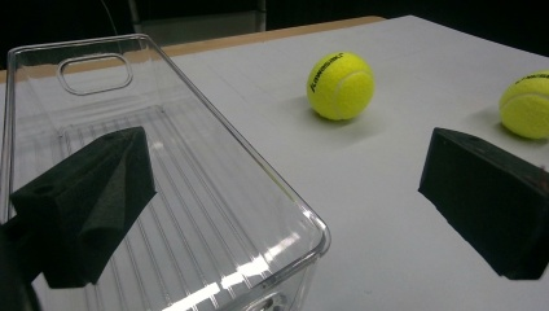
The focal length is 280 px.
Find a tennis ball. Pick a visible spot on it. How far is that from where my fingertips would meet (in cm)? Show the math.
Where the fingertips would meet: at (287, 143), depth ≈ 10.8 cm
Tennis ball: at (339, 82), depth ≈ 25.7 cm
Forward = object depth - fingertip depth = 25.7 - 10.8 = 14.9 cm
Right of the fingertips ≈ 5.5 cm
Down from the fingertips ≈ -6.3 cm
Total distance = sqrt(forward^2 + right^2 + down^2) = sqrt(14.9^2 + 5.5^2 + (-6.3)^2) = 17.1 cm
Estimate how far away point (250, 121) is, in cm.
28.9
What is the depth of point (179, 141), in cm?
25.6
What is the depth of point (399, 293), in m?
0.161
